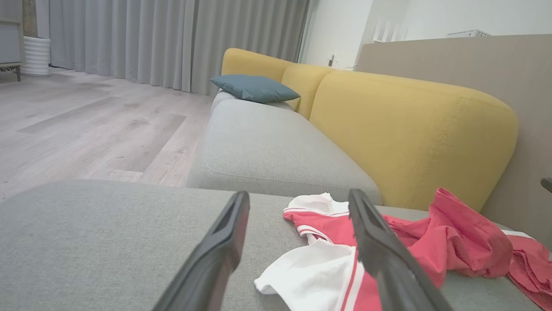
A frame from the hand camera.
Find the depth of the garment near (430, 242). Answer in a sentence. From where the picture was taken, the garment near (430, 242) is about 0.308 metres away.
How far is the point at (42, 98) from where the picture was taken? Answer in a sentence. The point at (42, 98) is at a depth of 2.025 metres.
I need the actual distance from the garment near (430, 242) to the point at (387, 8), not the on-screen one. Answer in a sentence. The vector from the garment near (430, 242) to the point at (387, 8) has a length of 1.956 metres.
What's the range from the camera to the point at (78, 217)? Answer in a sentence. The range from the camera to the point at (78, 217) is 0.333 metres.
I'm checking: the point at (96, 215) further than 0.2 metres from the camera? Yes
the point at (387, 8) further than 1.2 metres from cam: Yes
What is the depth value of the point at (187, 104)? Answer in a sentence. The picture puts the point at (187, 104) at a depth of 2.844 metres.
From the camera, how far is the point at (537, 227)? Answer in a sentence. The range from the camera to the point at (537, 227) is 0.603 metres.
